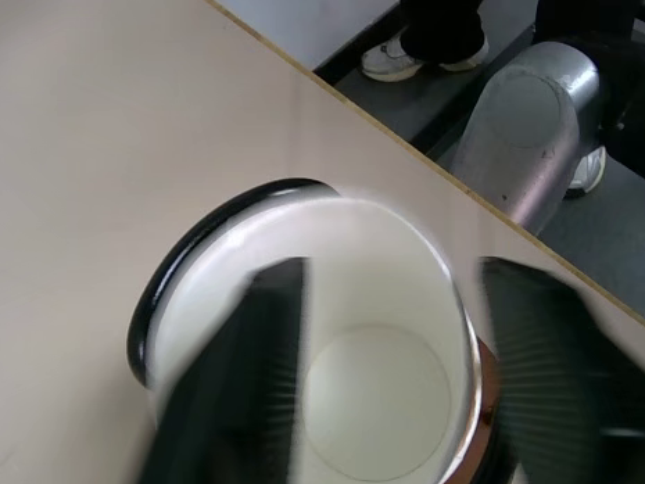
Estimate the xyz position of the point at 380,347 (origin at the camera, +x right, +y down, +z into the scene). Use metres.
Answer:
(0.016, 0.029, 0.151)

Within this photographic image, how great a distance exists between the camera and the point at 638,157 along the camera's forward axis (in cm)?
37.8

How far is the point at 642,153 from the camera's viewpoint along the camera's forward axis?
14.62 inches

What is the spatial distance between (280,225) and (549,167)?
35.9 centimetres

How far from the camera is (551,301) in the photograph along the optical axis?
3.26 inches

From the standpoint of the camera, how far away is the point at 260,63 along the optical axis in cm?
31.4

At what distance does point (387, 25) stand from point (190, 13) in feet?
3.082

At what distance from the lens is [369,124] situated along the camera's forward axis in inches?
11.00

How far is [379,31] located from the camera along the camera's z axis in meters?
1.189

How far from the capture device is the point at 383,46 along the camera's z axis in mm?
1189

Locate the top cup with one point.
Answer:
(375, 383)

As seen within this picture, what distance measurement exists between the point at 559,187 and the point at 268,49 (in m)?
0.290

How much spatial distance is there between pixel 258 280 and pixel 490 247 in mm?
168

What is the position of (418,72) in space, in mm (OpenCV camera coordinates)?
(216, -382, 1221)

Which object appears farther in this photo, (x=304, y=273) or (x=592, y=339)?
(x=304, y=273)

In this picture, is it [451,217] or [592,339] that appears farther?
[451,217]

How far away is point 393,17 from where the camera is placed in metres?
1.184
